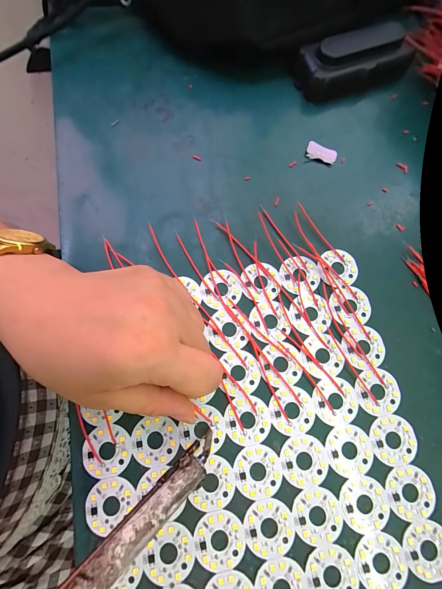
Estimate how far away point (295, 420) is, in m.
0.173
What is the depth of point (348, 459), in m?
0.168
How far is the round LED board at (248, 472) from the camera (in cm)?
16.6
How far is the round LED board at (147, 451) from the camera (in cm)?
16.9
